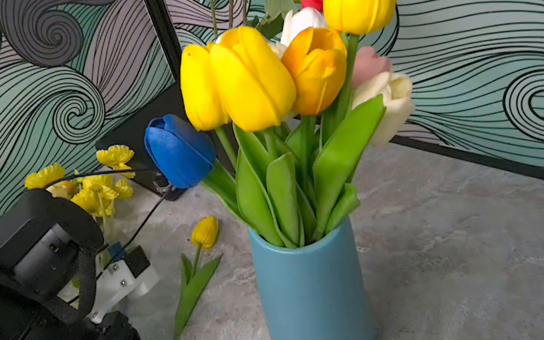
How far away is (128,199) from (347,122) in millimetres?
565

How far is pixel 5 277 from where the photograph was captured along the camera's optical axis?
0.279 meters

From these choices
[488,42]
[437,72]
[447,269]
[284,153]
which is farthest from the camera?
[437,72]

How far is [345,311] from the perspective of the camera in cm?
30.1

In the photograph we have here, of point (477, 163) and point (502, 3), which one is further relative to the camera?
point (477, 163)

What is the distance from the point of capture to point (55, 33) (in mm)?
646

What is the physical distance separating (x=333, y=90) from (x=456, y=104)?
1.559 ft

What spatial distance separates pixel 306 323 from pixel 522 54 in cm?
43.4

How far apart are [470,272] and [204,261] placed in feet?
1.106

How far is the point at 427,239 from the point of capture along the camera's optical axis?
505mm

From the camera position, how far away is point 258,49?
16.8 cm

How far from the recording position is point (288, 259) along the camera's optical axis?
0.858 feet

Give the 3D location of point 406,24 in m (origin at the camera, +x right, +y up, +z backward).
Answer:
(0.192, 0.198, -0.560)

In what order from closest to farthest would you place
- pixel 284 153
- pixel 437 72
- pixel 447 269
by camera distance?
pixel 284 153, pixel 447 269, pixel 437 72

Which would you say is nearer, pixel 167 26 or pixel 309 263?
pixel 309 263

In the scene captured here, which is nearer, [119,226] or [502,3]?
[502,3]

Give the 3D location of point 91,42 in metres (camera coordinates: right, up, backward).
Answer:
(-0.349, 0.229, -0.703)

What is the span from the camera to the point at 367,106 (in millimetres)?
194

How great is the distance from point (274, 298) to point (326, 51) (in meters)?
0.189

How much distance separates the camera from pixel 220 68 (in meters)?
0.173

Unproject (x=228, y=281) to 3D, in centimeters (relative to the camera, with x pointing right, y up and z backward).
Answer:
(-6.1, -13.8, -51.7)

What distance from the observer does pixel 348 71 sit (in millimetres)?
193

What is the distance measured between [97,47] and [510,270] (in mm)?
740
